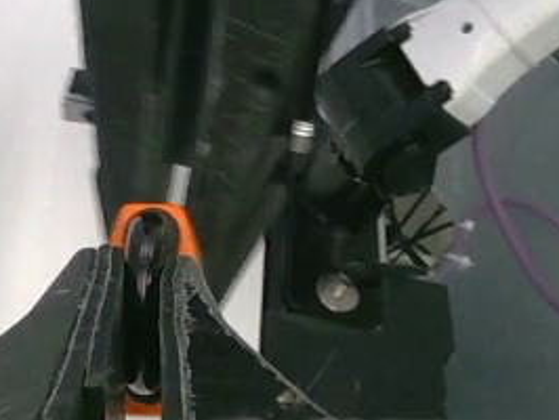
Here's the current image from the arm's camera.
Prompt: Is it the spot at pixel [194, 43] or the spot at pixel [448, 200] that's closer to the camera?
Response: the spot at pixel [194, 43]

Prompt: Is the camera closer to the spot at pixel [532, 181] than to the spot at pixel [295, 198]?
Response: nope

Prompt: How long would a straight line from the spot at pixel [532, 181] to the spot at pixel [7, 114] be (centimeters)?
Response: about 43.6 centimeters

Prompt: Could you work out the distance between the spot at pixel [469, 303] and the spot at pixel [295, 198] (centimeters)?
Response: about 15.0 centimeters

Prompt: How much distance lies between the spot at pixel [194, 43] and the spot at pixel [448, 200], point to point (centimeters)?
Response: about 48.8 centimeters

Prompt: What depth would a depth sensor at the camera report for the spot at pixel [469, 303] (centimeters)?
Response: about 62.4 centimeters

